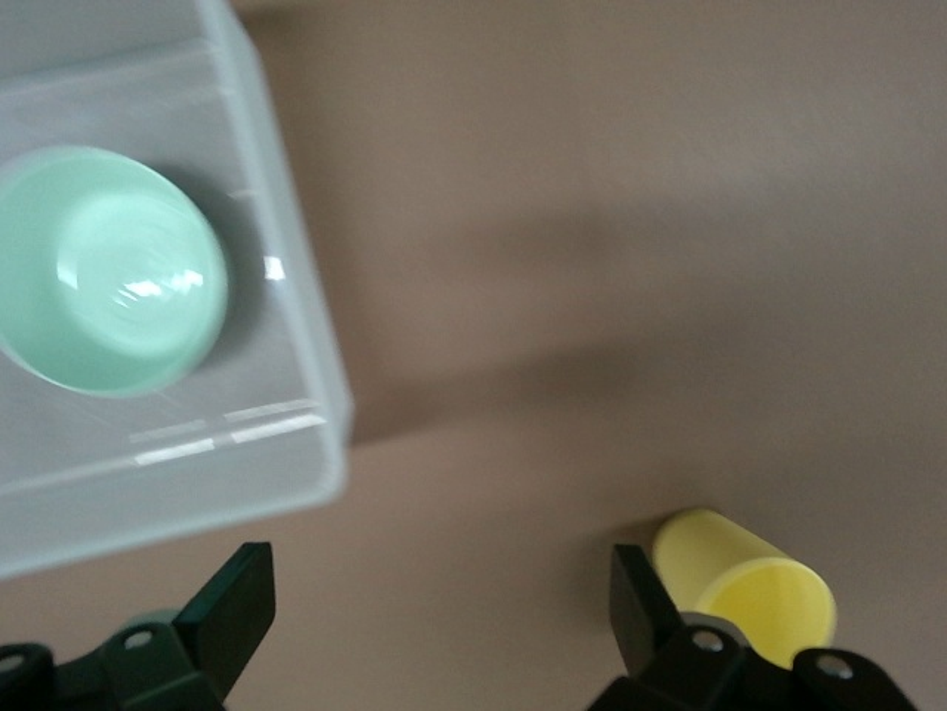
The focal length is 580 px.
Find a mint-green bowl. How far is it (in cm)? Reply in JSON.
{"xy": [113, 270], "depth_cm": 32.3}
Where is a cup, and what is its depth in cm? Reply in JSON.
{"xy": [718, 571], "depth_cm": 30.4}
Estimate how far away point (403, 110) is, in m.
0.317
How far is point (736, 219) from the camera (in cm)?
34.1
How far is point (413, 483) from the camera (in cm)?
35.7
